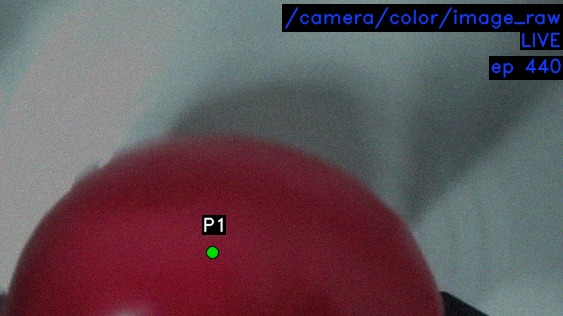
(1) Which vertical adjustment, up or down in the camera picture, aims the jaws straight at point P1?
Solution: up
